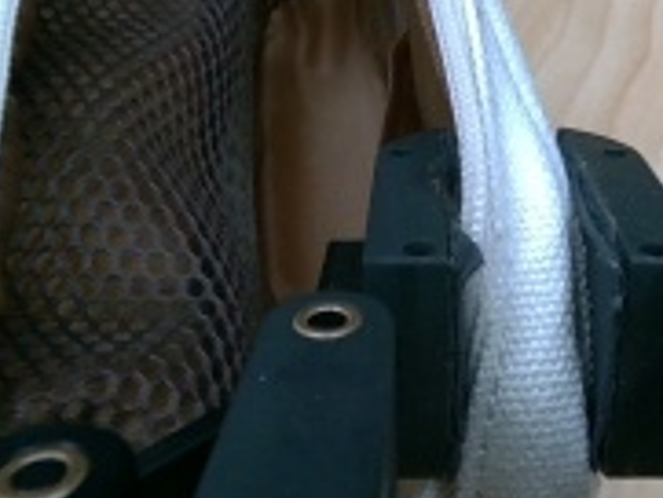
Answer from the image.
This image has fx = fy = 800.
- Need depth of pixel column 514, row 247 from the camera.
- 8.8 centimetres.
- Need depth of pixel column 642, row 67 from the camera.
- 22.4 centimetres.
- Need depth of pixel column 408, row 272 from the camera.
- 7.8 centimetres.
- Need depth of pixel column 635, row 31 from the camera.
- 23.4 centimetres.
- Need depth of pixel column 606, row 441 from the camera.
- 8.3 centimetres.
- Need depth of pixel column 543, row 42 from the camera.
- 23.9 centimetres.
